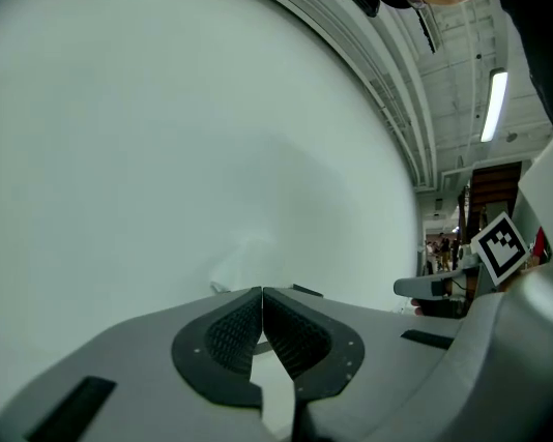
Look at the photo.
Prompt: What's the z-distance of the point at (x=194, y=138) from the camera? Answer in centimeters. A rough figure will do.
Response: 23 centimetres

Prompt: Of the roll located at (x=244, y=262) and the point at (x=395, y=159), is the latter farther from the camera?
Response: yes

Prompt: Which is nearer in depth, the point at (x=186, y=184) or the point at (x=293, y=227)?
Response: the point at (x=186, y=184)

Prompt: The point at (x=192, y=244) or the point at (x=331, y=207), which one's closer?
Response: the point at (x=192, y=244)

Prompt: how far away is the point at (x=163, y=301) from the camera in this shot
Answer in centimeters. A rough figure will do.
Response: 19 centimetres

